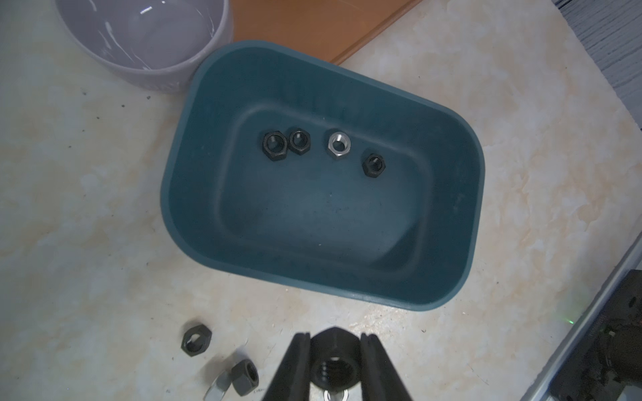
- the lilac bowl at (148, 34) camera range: 20.5 cm
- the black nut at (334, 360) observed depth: 8.7 cm
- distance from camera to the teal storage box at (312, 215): 22.7 cm
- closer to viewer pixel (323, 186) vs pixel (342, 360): pixel (342, 360)
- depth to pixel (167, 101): 21.5 cm
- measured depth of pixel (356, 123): 22.4 cm
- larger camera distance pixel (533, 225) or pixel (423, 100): pixel (533, 225)
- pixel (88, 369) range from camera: 18.7 cm
